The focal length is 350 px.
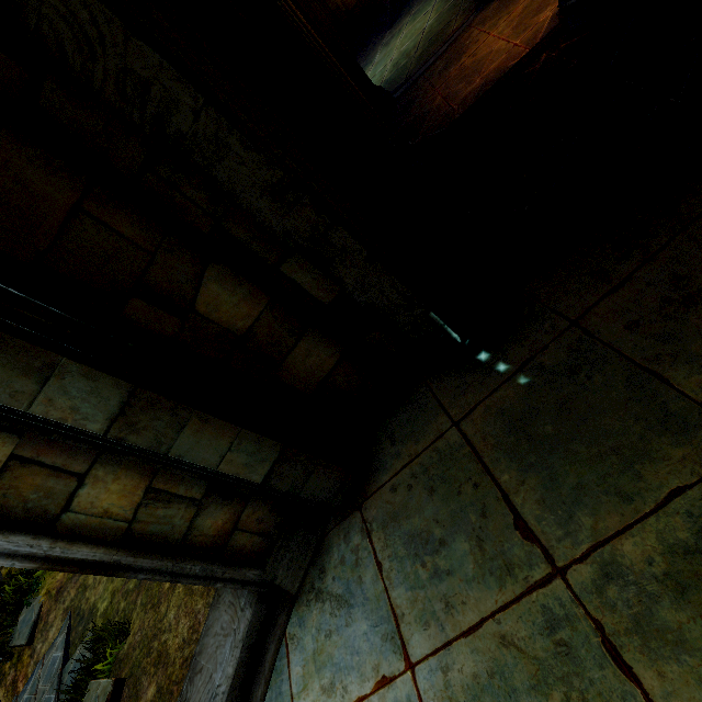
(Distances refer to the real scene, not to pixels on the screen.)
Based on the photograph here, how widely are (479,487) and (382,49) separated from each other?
13294 mm

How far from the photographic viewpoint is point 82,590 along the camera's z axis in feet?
21.8

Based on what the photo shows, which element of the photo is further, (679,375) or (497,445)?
(497,445)

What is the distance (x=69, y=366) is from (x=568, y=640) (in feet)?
9.57

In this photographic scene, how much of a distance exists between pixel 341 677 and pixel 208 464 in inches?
69.6

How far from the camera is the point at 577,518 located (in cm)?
196

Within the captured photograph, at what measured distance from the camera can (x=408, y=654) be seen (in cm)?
223

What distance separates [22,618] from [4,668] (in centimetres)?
79

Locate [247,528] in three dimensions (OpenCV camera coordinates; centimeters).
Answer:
(-89, 152, 302)

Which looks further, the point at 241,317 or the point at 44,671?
the point at 44,671

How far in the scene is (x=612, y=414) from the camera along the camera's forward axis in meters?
2.08

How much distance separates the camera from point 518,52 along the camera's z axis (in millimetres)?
5023

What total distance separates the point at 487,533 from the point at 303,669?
1.85 metres

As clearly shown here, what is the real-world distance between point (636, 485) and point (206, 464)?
254 cm

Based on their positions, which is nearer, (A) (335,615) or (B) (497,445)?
(B) (497,445)

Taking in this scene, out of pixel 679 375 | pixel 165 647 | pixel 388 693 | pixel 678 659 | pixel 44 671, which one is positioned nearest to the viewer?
pixel 678 659

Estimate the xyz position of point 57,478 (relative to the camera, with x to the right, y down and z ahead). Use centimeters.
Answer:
(-186, 81, 223)

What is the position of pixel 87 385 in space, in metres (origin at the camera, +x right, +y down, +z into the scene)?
(-1.44, 0.19, 1.92)

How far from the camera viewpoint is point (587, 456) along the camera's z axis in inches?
81.2

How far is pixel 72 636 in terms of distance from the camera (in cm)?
605

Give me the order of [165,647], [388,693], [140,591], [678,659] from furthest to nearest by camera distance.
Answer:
[140,591] → [165,647] → [388,693] → [678,659]

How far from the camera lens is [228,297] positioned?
2.52 meters

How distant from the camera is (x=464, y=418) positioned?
2.75 m
